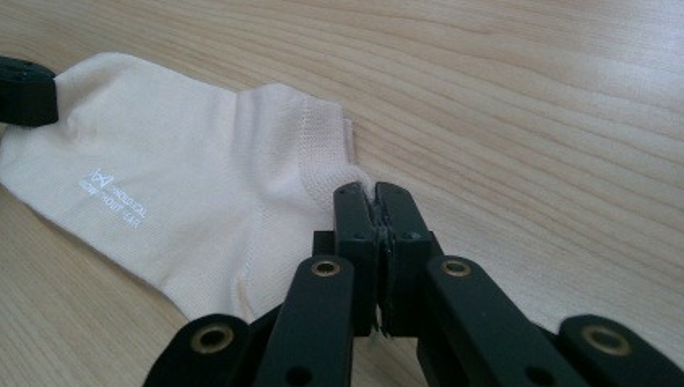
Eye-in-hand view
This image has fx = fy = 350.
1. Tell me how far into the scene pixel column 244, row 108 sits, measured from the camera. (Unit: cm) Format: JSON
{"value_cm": 13.8}
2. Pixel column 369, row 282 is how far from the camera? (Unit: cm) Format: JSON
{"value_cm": 7.7}
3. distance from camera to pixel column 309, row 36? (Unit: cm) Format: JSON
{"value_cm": 18.2}
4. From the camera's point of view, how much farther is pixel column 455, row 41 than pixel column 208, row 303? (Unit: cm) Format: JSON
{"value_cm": 6.3}
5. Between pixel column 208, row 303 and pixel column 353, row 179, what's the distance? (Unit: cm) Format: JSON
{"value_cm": 5.4}
